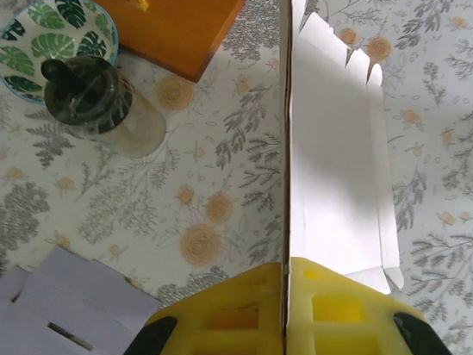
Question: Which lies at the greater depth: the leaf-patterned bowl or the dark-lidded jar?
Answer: the leaf-patterned bowl

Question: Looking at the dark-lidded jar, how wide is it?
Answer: roughly 6.1 centimetres

